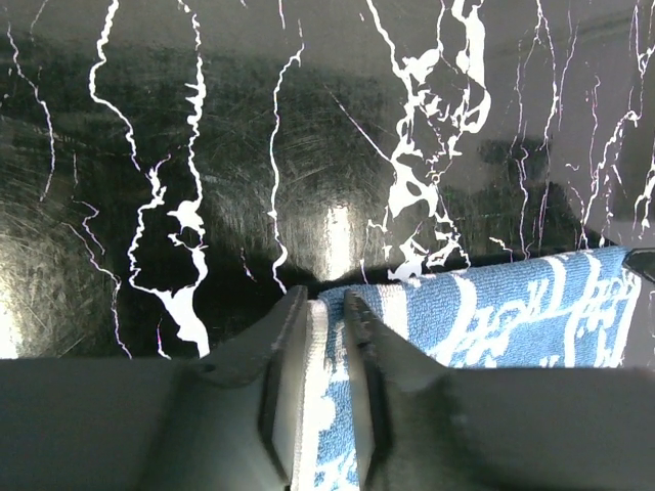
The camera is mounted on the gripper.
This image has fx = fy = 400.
Is it the case that the point at (318, 256) is closer to the camera than the point at (595, 116)? Reply YES or NO.
Answer: YES
Please tell me the depth of the point at (416, 247) as seen from the camera. Measure in m. No need to be exact. Just the number.
Answer: 0.18
How far back from the lens is the point at (14, 320)? Measure in m. No need to be exact. Just the number.
Answer: 0.11
Which object has the greater depth, the point at (377, 292) or the point at (486, 234)?
Answer: point at (486, 234)
Could you check if the point at (592, 257) is closer to the camera than 0.5 m? Reply YES or NO.
Answer: YES
What is the direct line distance between the point at (592, 257) and the point at (486, 234)? Measure in m. No need to be exact. Just the number.
Answer: 0.09
I'm wondering how far the point at (416, 247) is from the point at (318, 256). Measure in m. No need to be exact. Just the number.
Answer: 0.05
